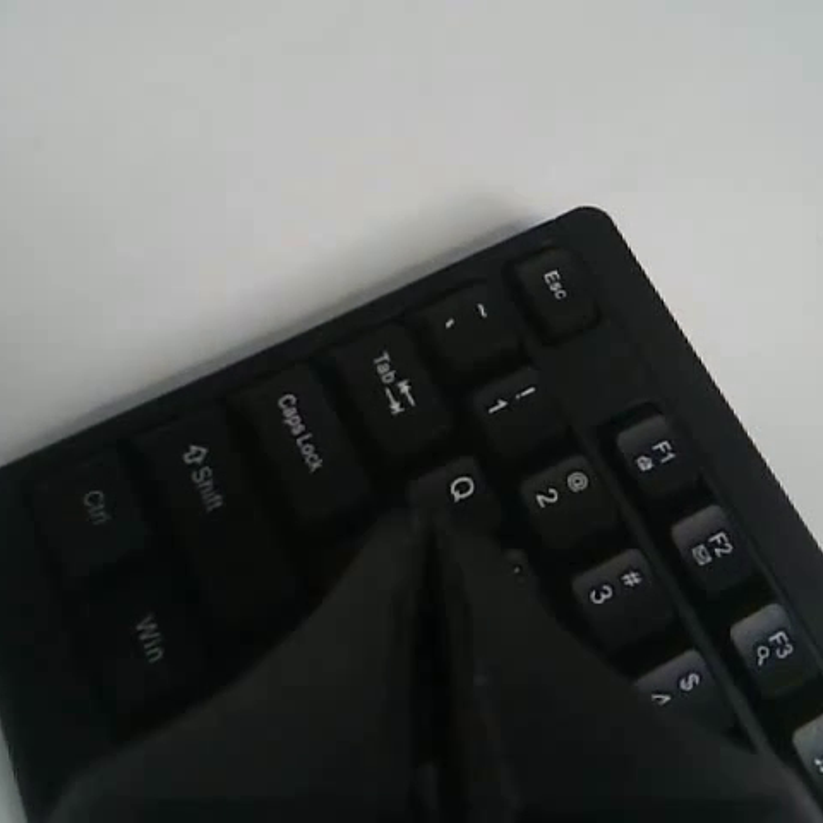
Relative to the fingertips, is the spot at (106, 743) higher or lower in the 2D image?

lower

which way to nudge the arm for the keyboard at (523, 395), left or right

right

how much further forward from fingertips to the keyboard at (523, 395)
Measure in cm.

4.7

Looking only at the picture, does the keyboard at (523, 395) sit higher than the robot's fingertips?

yes

